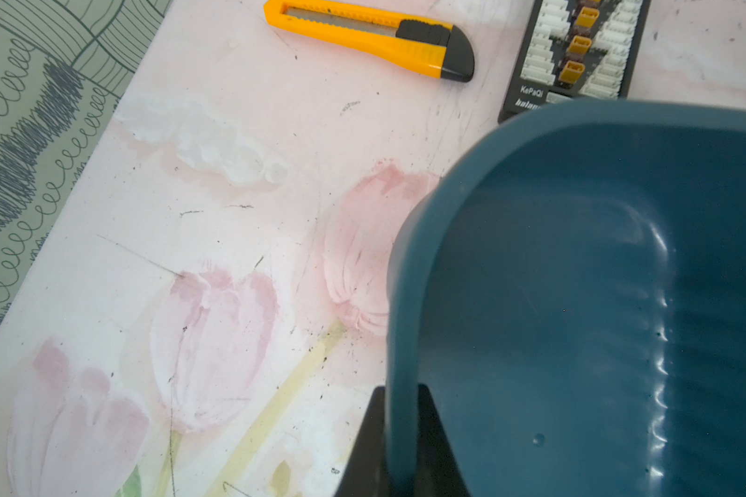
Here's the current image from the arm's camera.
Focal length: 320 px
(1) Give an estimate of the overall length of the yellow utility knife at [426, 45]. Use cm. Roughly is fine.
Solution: approximately 16 centimeters
